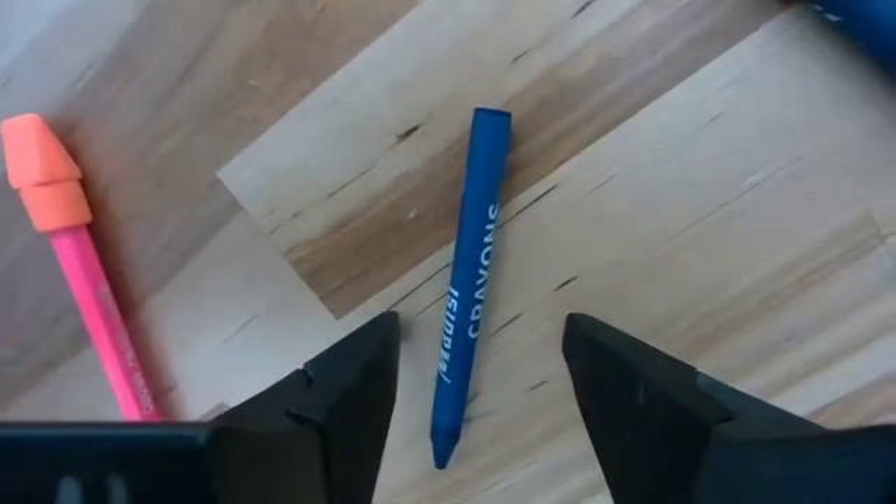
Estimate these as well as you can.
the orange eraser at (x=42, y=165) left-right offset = 0.097 metres left
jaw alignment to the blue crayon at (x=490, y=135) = 0.002 metres left, 0.047 metres up
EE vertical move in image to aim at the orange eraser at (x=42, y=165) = Up
